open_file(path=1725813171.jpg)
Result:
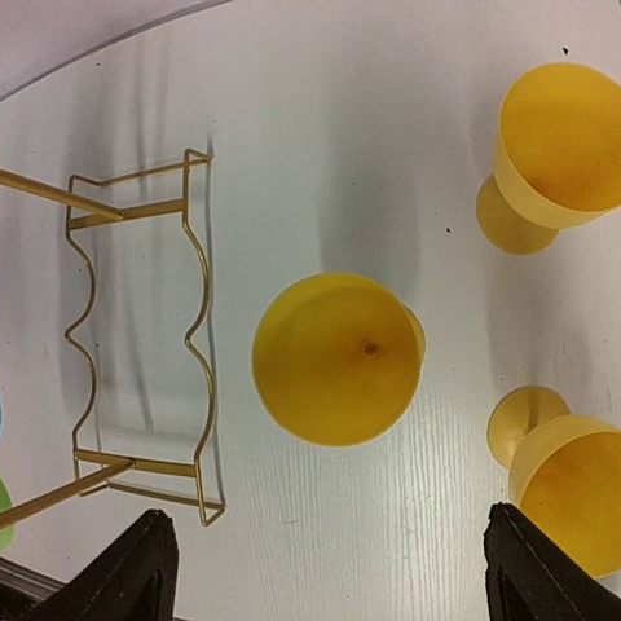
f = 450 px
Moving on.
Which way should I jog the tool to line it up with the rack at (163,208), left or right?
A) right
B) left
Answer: B)
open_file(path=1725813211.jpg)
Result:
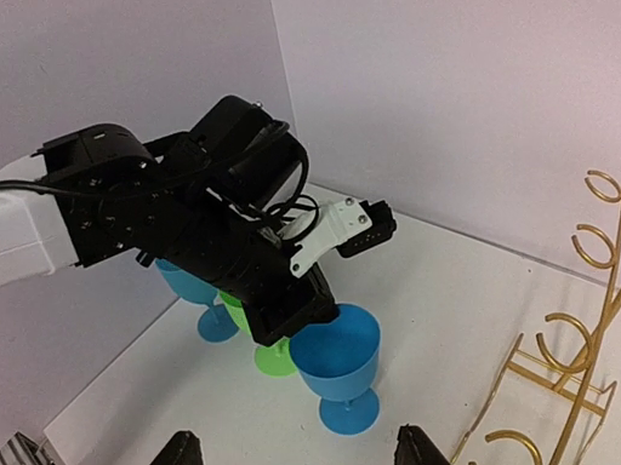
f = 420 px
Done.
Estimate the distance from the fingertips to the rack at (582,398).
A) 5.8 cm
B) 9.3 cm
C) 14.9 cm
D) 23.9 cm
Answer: C)
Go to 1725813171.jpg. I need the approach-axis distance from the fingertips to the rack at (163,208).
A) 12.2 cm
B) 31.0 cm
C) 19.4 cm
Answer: B)
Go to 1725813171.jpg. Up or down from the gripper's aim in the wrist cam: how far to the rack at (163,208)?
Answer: up by 0.6 cm
